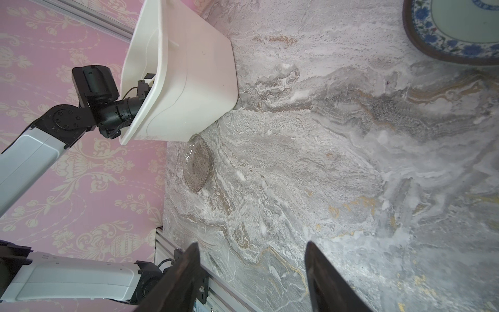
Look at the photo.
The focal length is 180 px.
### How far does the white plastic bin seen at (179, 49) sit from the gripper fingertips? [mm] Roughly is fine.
325 mm.

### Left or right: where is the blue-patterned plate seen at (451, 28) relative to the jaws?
Right.

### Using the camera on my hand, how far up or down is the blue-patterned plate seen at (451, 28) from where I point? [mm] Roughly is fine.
Up by 112 mm.

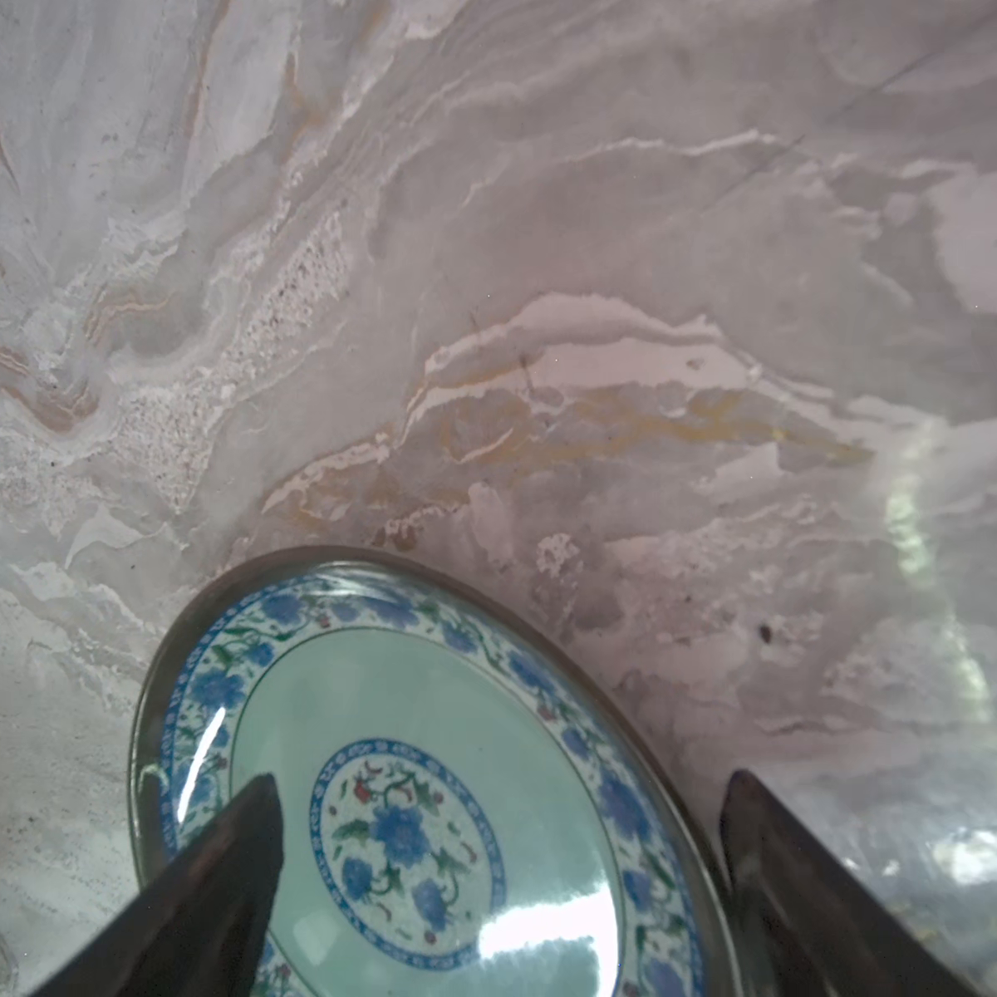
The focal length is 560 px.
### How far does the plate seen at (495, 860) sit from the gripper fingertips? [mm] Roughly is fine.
39 mm.

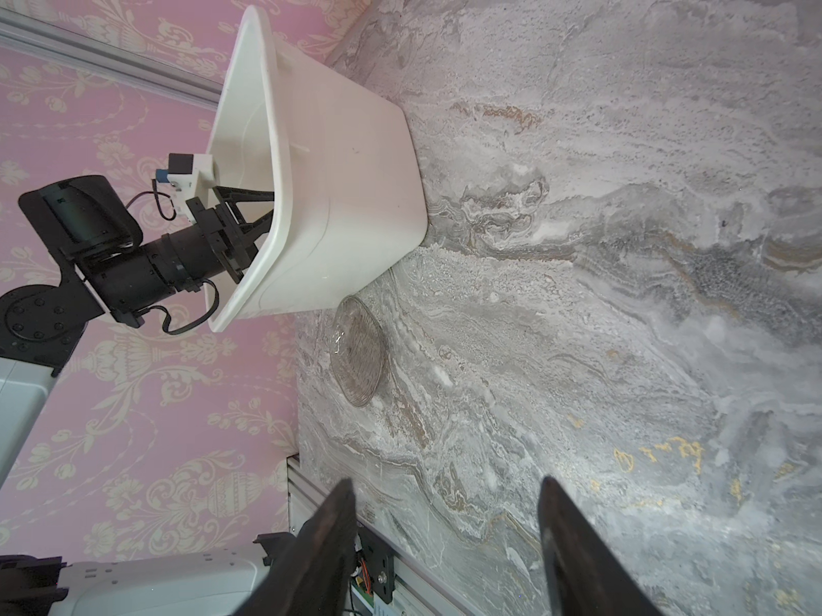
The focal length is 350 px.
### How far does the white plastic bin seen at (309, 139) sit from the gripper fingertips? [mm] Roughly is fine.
308 mm.

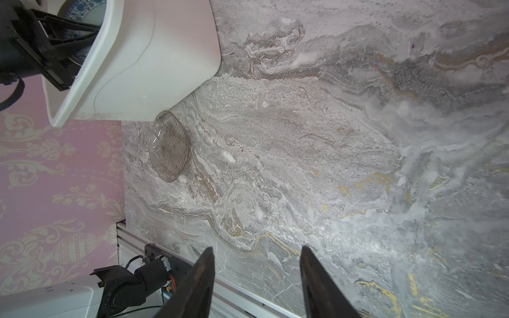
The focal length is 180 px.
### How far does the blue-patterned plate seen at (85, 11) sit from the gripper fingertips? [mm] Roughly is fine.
413 mm.

